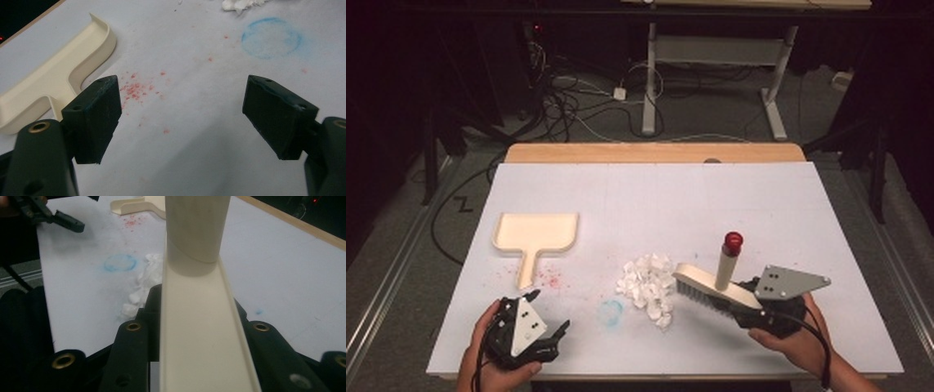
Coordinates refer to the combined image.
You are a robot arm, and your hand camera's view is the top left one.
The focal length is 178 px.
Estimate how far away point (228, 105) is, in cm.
13.2
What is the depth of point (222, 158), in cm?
11.5
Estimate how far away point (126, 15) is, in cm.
24.9
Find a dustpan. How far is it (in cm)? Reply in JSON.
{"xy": [53, 78], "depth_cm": 22.5}
